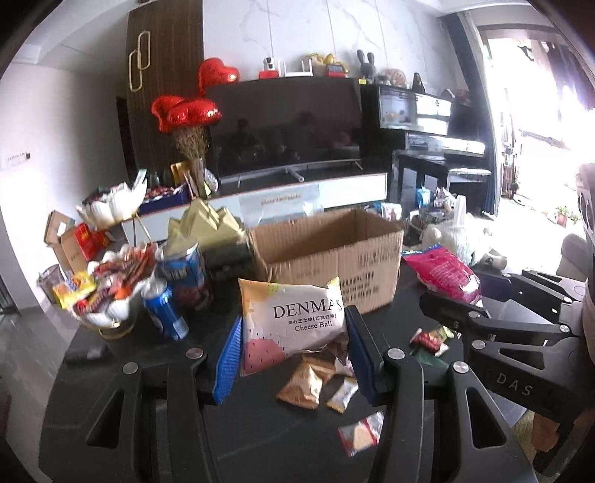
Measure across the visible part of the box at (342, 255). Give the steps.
Actual size ≈ 26.7 cm
Endpoints: (256, 227), (398, 273)
Size in pixels = sqrt((398 - 256)^2 + (273 - 227)^2) = 149 px
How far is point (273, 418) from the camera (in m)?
0.247
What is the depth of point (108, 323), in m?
0.310
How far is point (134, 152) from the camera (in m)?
1.350
